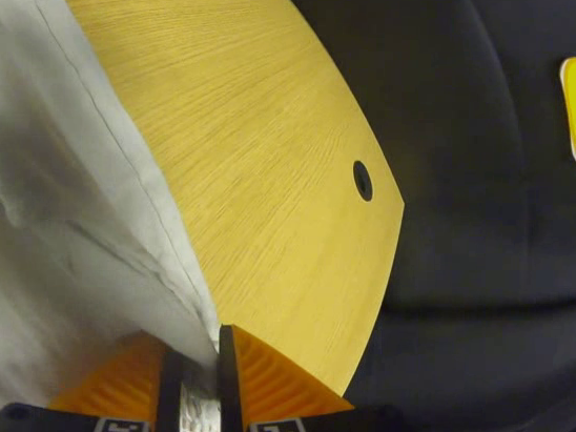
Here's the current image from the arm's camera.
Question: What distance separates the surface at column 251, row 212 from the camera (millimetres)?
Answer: 247 millimetres

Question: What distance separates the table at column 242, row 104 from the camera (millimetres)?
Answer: 267 millimetres

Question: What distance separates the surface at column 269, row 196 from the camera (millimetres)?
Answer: 268 millimetres

